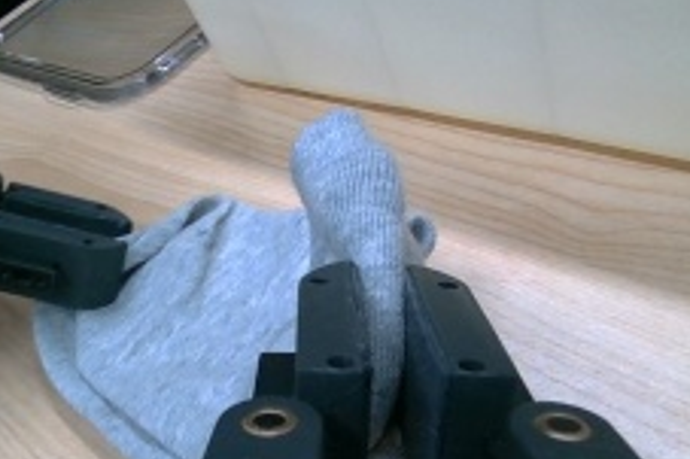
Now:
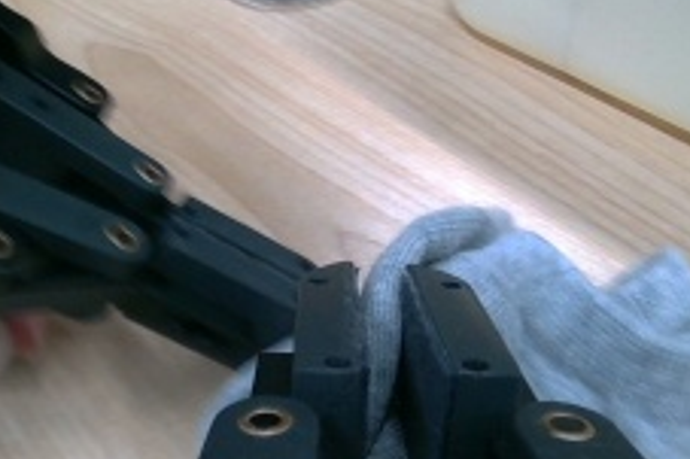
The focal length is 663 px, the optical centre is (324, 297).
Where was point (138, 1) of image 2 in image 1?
[31, 127]
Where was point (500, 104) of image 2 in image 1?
[254, 122]
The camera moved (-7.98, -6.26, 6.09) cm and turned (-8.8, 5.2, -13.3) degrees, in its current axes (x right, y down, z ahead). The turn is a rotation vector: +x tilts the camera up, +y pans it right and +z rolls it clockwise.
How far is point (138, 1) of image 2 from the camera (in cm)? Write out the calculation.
In image 1: (31, 127)
Lens distortion: small
Without the rotation = (31, 127) rotated by (8.8, -5.2, 13.3) degrees = (0, -76)
Disparity in x = 0 - 138 = -138 px
Pixels from centre = 0 - 324 = -324 px
Depth = (focal length · move right - pixels from centre · move ahead) / disparity = (663 · (-7.98) - (-324) · 6.09) / (-138) = (-5290.74 - (-1973.16)) / (-138) = -3317.58 / (-138) = 24.0 cm
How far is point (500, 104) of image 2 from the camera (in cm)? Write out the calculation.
In image 1: (254, 122)
Lens distortion: small
Without the rotation = (254, 122) rotated by (8.8, -5.2, 13.3) degrees = (245, -14)
Disparity in x = 245 - 500 = -255 px
Pixels from centre = 245 - 324 = -79 px
Depth = (focal length · move right - pixels from centre · move ahead) / disparity = (663 · (-7.98) - (-79) · 6.09) / (-255) = (-5290.74 - (-481.11)) / (-255) = -4809.63 / (-255) = 18.9 cm
